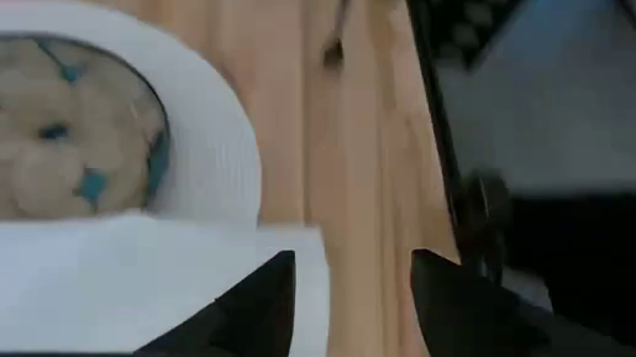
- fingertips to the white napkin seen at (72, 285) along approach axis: 138 mm
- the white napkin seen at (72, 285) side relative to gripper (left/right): Left
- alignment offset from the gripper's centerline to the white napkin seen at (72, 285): Left by 180 mm / down by 95 mm
